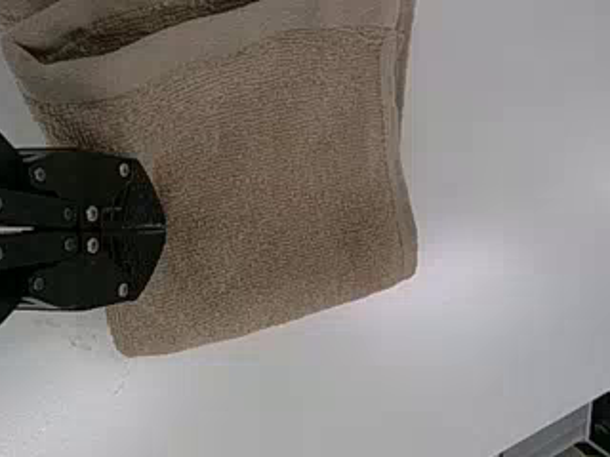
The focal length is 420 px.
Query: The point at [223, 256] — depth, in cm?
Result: The camera is 21.6 cm from the point at [223, 256].
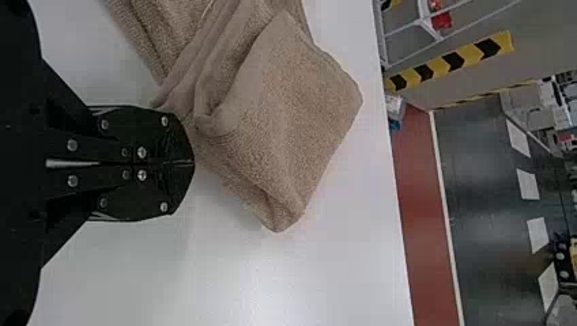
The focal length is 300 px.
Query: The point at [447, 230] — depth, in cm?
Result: The camera is 266.7 cm from the point at [447, 230].
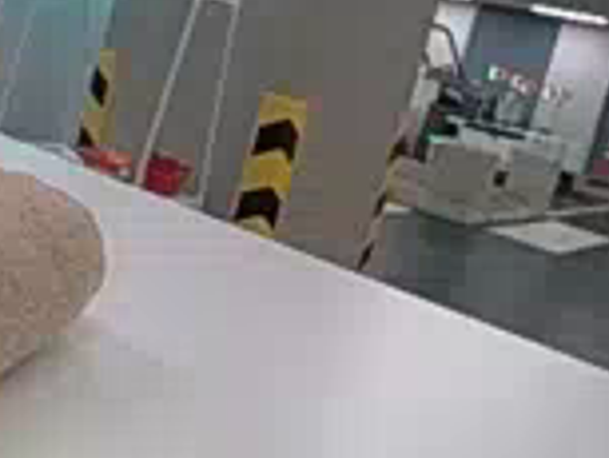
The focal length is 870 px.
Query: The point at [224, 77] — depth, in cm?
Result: The camera is 240.7 cm from the point at [224, 77].
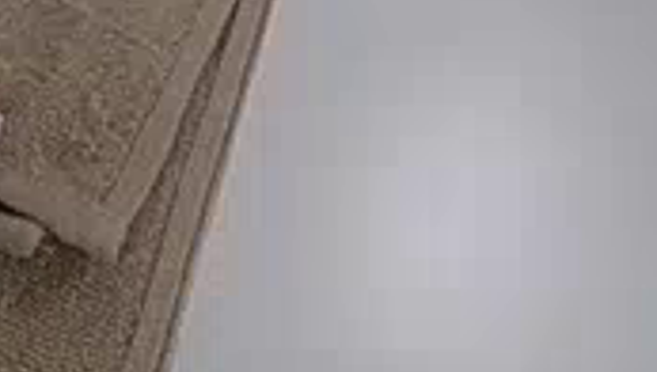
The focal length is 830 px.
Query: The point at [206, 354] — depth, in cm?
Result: The camera is 22.3 cm from the point at [206, 354].
